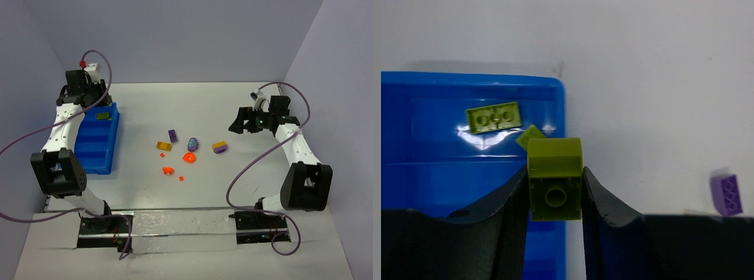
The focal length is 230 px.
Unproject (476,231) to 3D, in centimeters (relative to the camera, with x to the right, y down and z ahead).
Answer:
(-2.3, 2.3, 5.7)

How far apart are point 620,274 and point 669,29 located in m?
0.387

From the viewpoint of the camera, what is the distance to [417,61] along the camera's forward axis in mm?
298

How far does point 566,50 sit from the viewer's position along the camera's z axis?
1.078 feet

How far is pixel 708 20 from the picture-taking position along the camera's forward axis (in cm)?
36.3

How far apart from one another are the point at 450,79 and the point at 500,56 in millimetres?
104

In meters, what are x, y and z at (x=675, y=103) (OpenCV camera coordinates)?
(0.167, -0.057, 0.357)

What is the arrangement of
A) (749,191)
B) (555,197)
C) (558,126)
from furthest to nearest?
(749,191) > (558,126) > (555,197)

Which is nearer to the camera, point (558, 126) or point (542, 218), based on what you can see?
point (542, 218)

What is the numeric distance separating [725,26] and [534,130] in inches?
13.62

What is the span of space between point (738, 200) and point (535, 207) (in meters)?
0.368

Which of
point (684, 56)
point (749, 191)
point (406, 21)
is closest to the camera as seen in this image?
point (406, 21)

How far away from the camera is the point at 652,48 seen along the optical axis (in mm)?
349

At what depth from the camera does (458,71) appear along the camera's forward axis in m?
0.307

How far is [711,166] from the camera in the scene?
1.212ft

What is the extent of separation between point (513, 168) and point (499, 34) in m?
0.183

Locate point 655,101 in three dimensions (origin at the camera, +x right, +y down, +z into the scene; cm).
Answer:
(13.4, -5.8, 35.2)

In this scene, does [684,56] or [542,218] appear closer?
[542,218]

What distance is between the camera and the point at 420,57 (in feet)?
0.980

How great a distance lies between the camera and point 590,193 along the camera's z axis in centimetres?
9.8

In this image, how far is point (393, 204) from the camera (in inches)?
9.91

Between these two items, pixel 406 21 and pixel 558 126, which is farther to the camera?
pixel 406 21

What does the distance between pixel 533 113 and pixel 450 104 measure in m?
0.110
